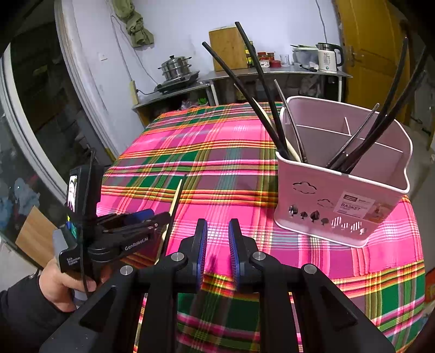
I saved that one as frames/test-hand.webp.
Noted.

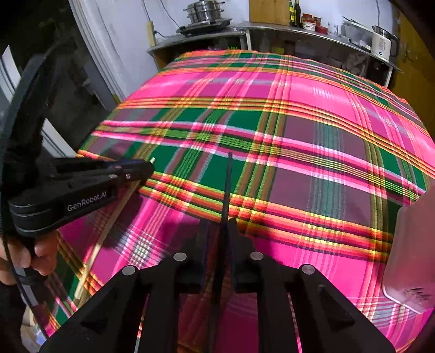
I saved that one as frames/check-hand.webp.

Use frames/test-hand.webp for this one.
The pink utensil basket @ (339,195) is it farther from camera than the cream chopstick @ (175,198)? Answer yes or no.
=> No
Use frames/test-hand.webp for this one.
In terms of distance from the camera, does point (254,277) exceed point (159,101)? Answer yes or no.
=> No
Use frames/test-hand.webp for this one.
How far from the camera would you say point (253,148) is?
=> I'd estimate 13.0 in.
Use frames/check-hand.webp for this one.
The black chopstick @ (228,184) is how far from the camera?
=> The depth is 5.8 in.
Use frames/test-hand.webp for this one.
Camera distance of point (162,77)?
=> That's 57.0 in.
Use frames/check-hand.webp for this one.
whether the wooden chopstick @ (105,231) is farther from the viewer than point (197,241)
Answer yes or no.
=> Yes
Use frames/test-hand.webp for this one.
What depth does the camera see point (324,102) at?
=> The depth is 5.9 in.
